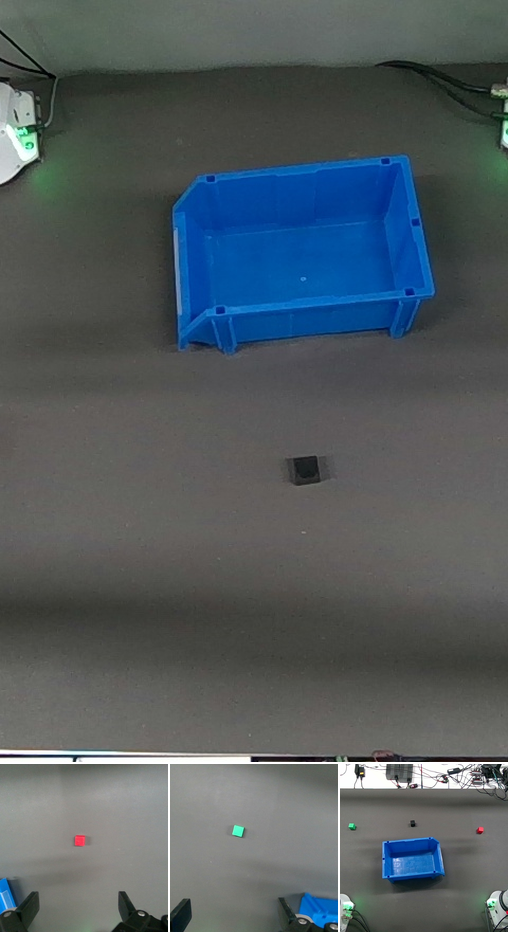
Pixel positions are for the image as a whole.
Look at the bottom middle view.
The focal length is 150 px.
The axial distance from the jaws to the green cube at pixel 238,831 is 0.38 m.
